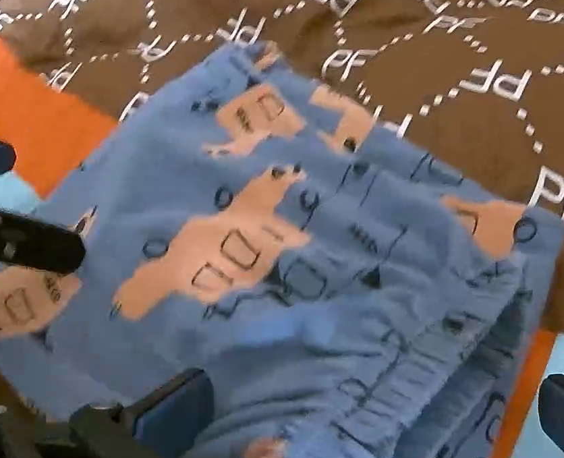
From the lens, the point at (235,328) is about 6in away.
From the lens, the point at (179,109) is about 10in away.
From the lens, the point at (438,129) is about 9in away.
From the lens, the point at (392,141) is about 9in away.
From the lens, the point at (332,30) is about 13in away.
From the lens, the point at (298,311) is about 6in away.
